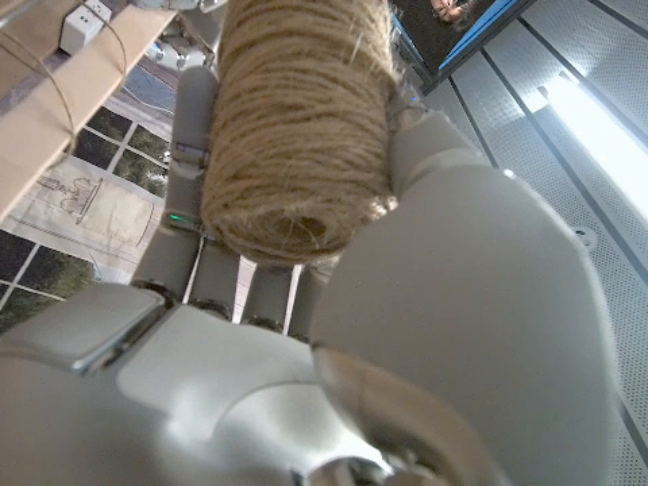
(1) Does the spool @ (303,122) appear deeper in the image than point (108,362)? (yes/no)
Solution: yes
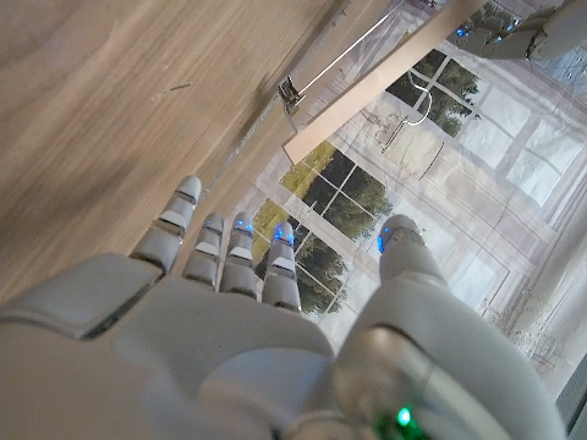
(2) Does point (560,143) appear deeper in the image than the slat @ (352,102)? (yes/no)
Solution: yes
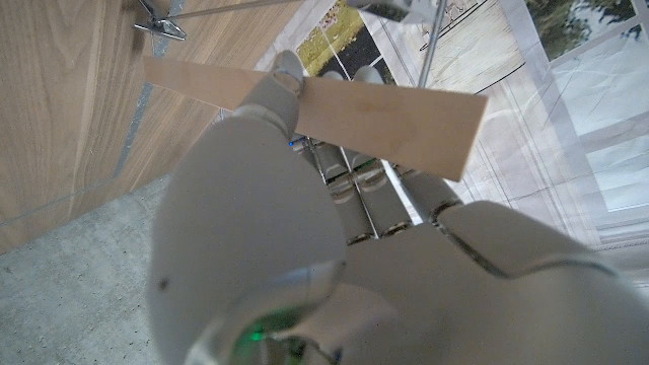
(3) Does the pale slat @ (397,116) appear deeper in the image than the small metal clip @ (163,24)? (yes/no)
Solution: no
